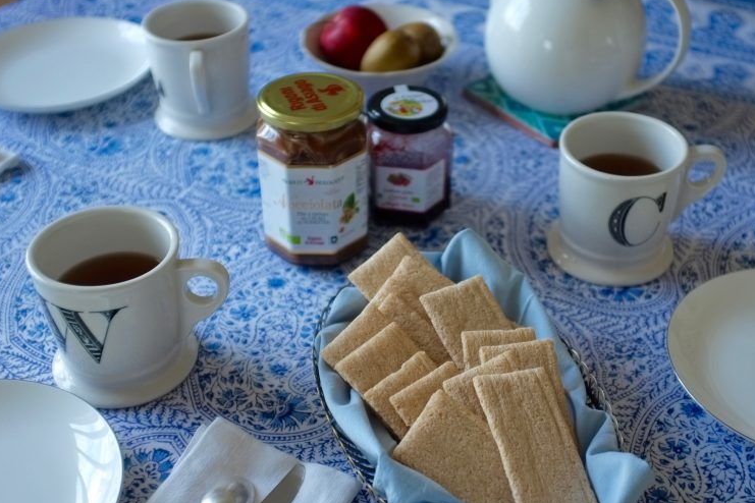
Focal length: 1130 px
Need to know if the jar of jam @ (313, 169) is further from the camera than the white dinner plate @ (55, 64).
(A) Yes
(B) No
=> (B) No
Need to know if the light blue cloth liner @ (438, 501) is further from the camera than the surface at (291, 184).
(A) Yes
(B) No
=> (B) No
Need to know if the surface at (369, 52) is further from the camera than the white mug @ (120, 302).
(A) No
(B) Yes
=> (B) Yes
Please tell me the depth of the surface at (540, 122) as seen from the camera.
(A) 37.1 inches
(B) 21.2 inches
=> (A) 37.1 inches
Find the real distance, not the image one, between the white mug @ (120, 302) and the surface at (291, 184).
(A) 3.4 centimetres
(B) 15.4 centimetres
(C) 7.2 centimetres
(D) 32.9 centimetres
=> (B) 15.4 centimetres
